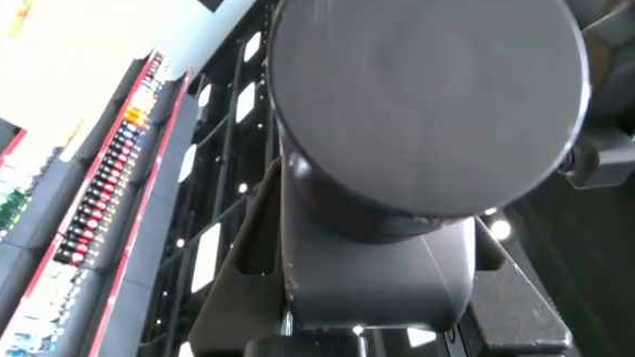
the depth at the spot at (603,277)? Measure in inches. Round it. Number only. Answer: 85
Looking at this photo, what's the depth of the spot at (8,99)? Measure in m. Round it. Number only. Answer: 0.75
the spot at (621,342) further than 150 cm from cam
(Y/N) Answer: Y.
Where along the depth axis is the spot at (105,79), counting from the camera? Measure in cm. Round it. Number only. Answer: 92
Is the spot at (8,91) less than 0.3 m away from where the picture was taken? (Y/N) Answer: N.
